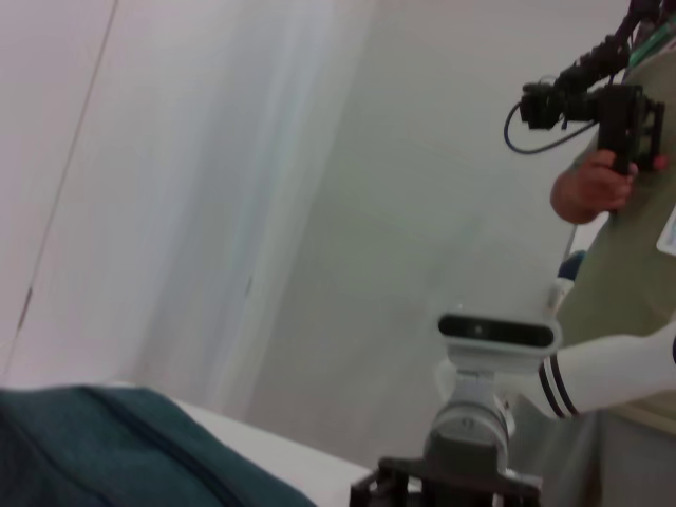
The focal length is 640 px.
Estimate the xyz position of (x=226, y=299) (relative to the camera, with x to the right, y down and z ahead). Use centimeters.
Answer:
(-20.1, 8.3, 123.5)

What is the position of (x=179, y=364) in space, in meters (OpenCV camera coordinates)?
(-0.260, 0.186, 1.103)

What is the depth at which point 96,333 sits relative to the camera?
0.796 meters

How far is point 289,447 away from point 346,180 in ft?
3.091

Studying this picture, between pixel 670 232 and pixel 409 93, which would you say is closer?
pixel 670 232

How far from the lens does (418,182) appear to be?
5.529 ft

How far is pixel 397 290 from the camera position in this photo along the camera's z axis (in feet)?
5.568

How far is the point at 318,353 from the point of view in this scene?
5.587 ft

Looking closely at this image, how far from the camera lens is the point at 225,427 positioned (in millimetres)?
871

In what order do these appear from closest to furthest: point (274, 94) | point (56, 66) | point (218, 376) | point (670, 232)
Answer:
point (56, 66) < point (670, 232) < point (274, 94) < point (218, 376)

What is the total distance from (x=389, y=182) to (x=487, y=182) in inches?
10.02

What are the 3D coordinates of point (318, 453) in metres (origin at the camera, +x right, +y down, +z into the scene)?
(-0.017, 0.270, 0.883)

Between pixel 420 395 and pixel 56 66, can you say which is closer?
pixel 56 66

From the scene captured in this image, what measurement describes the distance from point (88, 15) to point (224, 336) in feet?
2.633

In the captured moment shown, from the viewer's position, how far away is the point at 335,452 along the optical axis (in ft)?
5.637

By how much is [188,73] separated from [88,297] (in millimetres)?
298

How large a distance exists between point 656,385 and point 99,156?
2.008ft

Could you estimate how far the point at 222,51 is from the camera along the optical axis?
87.3 cm

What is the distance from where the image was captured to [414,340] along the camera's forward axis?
1.700 meters

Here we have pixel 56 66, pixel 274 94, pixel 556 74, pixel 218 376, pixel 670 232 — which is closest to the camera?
pixel 56 66

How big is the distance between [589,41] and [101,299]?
1.417 m

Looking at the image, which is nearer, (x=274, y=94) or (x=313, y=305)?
(x=274, y=94)

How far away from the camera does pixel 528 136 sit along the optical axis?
1.653 m
